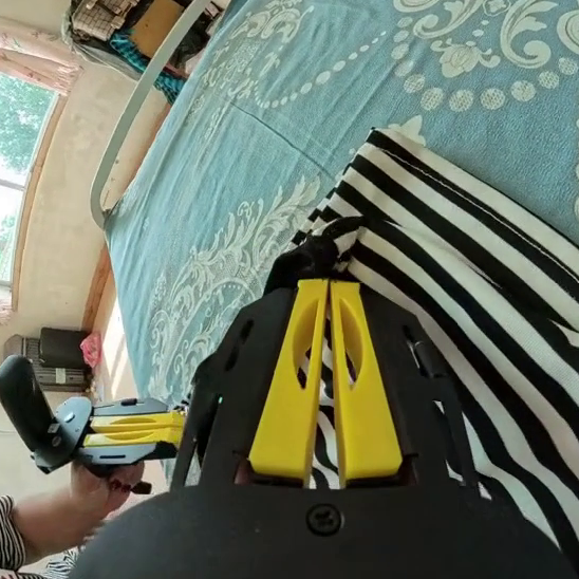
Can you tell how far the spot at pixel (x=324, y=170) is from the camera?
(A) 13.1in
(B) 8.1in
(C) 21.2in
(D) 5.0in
(B) 8.1in
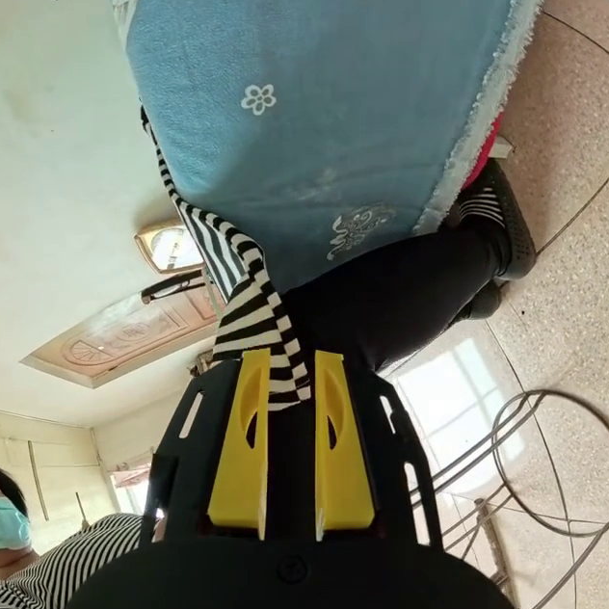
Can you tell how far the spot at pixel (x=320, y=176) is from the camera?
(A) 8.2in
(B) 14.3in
(A) 8.2in
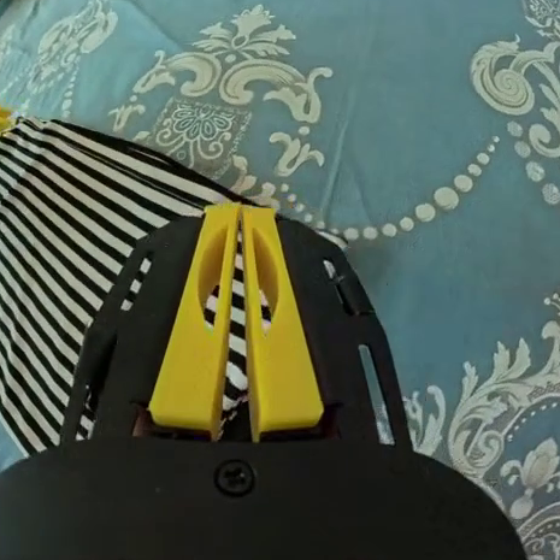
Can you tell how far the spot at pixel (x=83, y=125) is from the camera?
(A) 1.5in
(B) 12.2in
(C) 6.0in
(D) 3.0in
(B) 12.2in
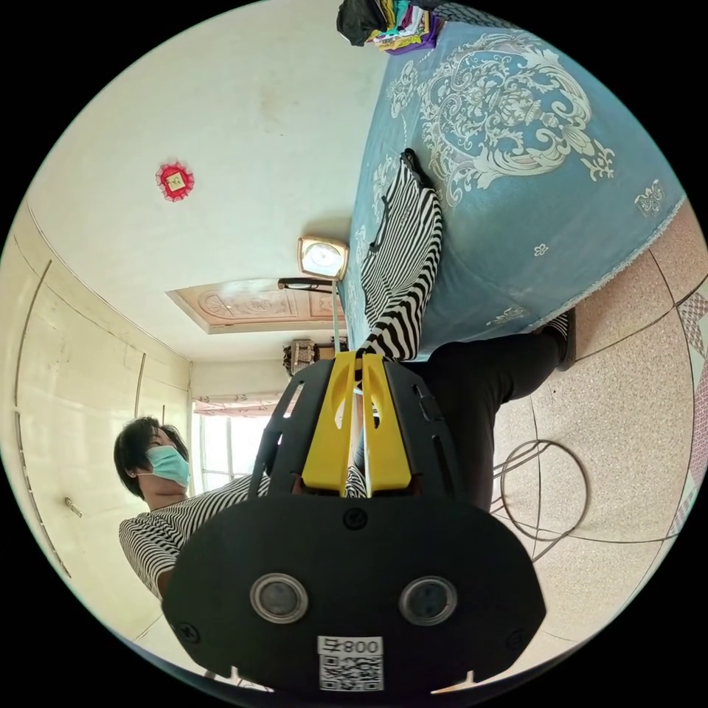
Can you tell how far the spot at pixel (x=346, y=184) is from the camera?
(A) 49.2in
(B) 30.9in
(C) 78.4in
(B) 30.9in
